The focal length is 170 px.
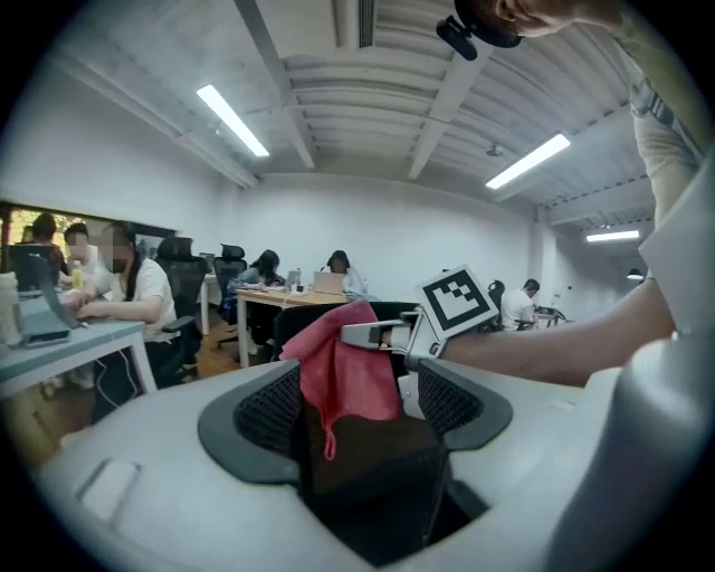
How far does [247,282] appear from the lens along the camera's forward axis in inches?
53.40

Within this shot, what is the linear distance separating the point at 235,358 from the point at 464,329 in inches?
75.89

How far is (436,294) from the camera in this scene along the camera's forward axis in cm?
16.3

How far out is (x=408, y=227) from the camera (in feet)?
8.232

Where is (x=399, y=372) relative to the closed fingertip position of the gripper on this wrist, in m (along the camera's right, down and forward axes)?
(0.045, 0.068, 0.097)

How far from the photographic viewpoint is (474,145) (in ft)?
5.353

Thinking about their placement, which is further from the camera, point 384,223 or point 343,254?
point 384,223

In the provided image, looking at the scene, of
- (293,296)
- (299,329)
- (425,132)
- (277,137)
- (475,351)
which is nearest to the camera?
(475,351)

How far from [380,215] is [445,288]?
8.451ft

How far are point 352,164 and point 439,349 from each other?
9.743 feet

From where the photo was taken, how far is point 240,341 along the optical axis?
1.244 metres

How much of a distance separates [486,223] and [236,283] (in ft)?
12.054

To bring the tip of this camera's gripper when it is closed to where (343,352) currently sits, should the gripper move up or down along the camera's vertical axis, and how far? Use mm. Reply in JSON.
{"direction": "down", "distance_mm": 40}

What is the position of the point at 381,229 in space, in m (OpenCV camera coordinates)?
(0.331, -0.816, 2.522)

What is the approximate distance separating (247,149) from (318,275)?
8.788 ft

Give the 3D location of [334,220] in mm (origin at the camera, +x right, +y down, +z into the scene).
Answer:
(-398, -966, 2527)

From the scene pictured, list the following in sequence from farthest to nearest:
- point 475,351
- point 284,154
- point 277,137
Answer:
point 284,154 → point 277,137 → point 475,351

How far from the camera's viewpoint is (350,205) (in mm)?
2498

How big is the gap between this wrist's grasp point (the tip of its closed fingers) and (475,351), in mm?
94

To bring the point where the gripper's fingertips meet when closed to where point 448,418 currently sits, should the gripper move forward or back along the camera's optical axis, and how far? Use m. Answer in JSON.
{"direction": "back", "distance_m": 0.046}

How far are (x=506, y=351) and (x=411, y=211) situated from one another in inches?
107.81

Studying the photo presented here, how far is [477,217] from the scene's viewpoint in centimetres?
247.5

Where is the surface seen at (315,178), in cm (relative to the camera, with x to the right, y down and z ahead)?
(-73.1, -171.7, 247.0)

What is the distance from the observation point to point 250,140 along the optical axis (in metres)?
1.319

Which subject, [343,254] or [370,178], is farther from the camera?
[370,178]

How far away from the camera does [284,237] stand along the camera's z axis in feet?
8.427

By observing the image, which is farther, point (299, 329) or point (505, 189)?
point (505, 189)
